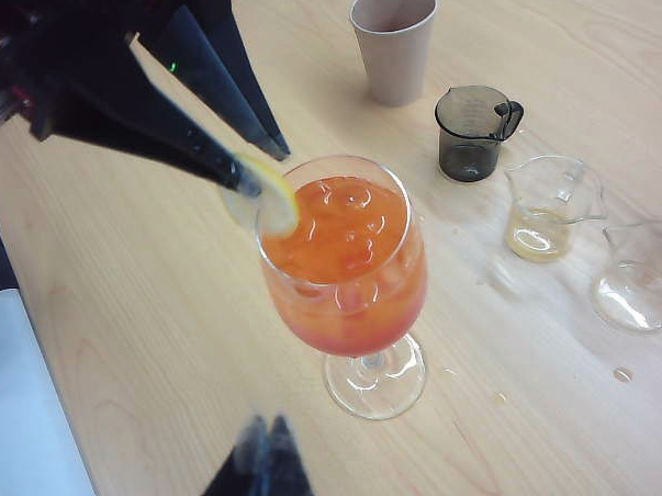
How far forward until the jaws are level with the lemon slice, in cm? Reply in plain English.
Around 12.0 centimeters to go.
